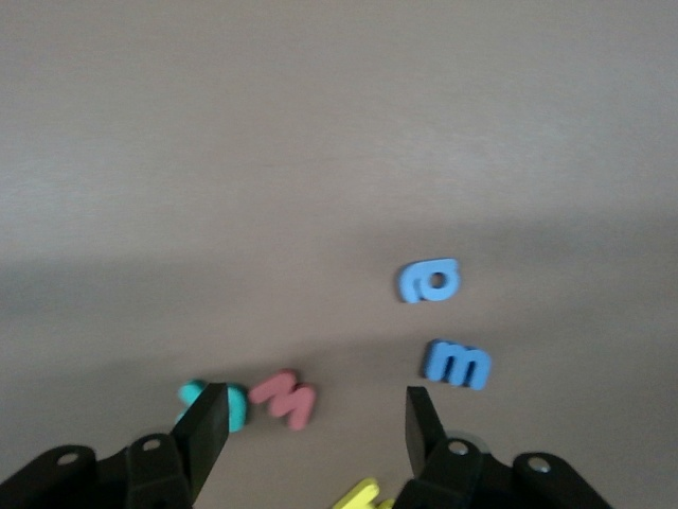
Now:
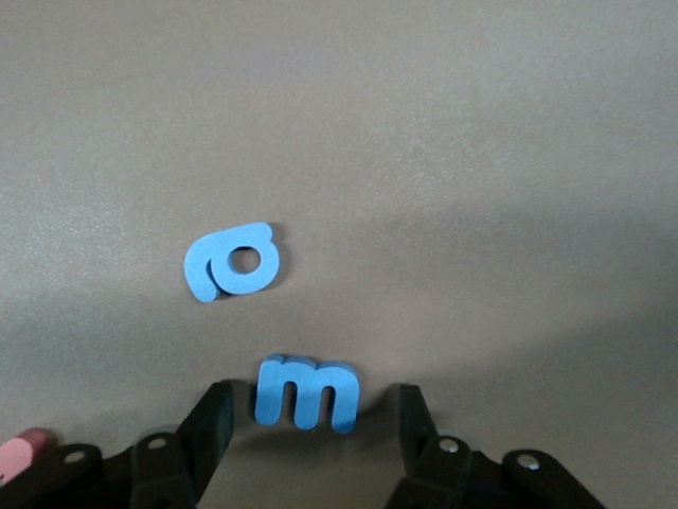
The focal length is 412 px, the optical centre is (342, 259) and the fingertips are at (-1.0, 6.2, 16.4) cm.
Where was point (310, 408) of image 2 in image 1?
[460, 373]
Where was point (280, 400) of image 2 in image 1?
[443, 366]
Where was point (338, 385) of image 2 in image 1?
[479, 361]
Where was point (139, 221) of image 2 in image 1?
[370, 250]
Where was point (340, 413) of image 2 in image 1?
[477, 378]
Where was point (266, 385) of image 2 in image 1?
[437, 356]
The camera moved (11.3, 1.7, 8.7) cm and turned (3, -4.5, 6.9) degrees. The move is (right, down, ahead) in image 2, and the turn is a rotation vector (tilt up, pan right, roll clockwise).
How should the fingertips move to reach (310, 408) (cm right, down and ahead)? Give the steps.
Match in image 1: (460, 373)
Lens distortion: small
Without the rotation = (460, 373) rotated by (-3, 4.5, -6.9) degrees = (513, 382)
Parallax in x = 513 − 310 = 203 px
Pixels from centre = 513 − 342 = 171 px
Depth = (focal length × move right − pixels from centre × move ahead) ÷ parallax = (412 × 11.3 − 171 × 8.7) ÷ 203 = (4655.6 − 1487.7) ÷ 203 = 3167.9 ÷ 203 = 15.6 cm
Right of the camera = (x − centre x) × depth ÷ focal length = (310 − 342) × 15.6 ÷ 412 = -1.2 cm
Down from the camera = (y − centre y) × depth ÷ focal length = (408 − 259) × 15.6 ÷ 412 = 5.6 cm
Offset = (right, down, depth) − fingertips = (-1.2, 5.6, 15.6) − (-1.0, 6.2, 16.4) = (-0.2, -0.6, -0.8) cm
Between the fingers? yes
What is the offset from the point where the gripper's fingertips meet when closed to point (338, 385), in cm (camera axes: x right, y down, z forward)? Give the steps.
Match in image 1: (479, 361)
Lens distortion: small
Without the rotation = (479, 361) rotated by (-3, 4.5, -6.9) degrees = (531, 368)
Parallax in x = 531 − 338 = 193 px
Pixels from centre = 531 − 342 = 189 px
Depth = (focal length × move right − pixels from centre × move ahead) ÷ parallax = (412 × 11.3 − 189 × 8.7) ÷ 193 = (4655.6 − 1644.3) ÷ 193 = 3011.3 ÷ 193 = 15.6 cm
Right of the camera = (x − centre x) × depth ÷ focal length = (338 − 342) × 15.6 ÷ 412 = -0.2 cm
Down from the camera = (y − centre y) × depth ÷ focal length = (385 − 259) × 15.6 ÷ 412 = 4.8 cm
Offset = (right, down, depth) − fingertips = (-0.2, 4.8, 15.6) − (-1.0, 6.2, 16.4) = (0.8, -1.4, -0.8) cm
Between the fingers? maybe
